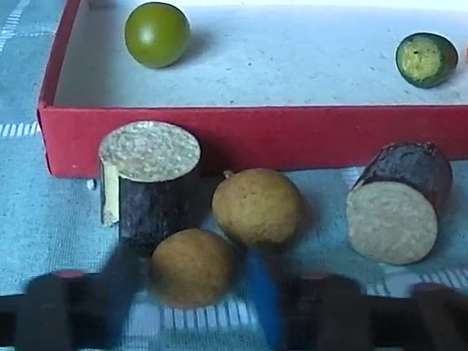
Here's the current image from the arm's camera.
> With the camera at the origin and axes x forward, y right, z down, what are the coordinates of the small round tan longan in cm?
(14.6, -0.1, 4.0)
